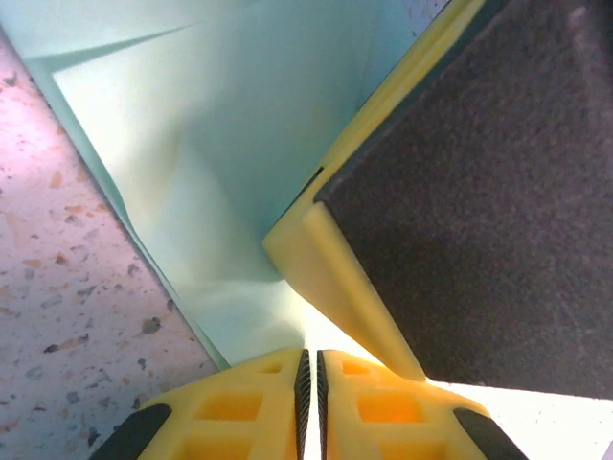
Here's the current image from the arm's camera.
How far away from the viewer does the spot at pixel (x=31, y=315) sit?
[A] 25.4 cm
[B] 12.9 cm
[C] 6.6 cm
[C]
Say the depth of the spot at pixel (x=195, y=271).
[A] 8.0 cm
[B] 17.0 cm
[A]
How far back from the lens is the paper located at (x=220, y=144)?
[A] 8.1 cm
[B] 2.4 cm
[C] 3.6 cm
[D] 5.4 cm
[A]
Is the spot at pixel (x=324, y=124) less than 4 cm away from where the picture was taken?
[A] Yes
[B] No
[B]
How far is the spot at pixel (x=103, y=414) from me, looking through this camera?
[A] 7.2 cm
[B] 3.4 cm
[A]
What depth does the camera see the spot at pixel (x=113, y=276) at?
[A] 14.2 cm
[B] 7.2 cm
[B]
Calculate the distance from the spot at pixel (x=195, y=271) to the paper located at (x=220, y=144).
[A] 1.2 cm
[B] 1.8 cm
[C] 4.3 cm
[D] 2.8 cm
[D]
